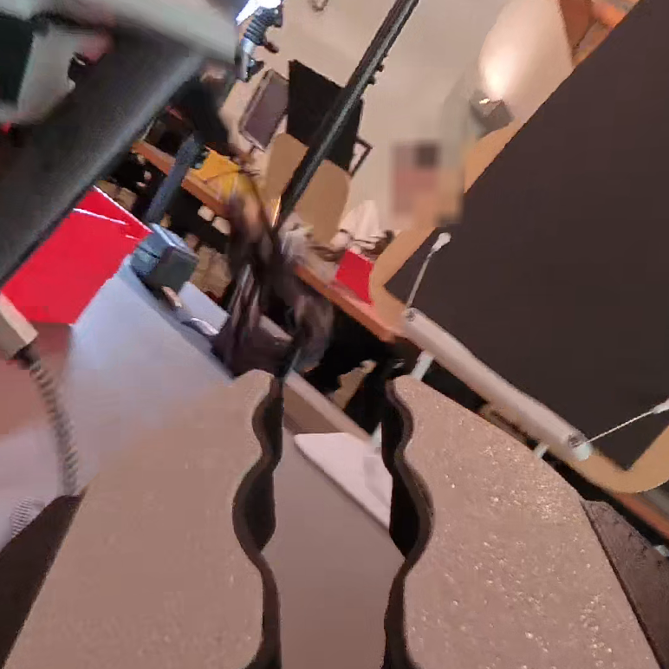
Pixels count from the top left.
Q1. Quick one: depth of point x=637, y=236 (cm)?
A1. approx. 64.8 cm

Q2. ok so point x=628, y=139 and point x=344, y=273, which one is further away from the camera in this shot
A2. point x=344, y=273

Q3. What distance separates point x=534, y=613 from the camera (cm)?
A3. approx. 7.5 cm

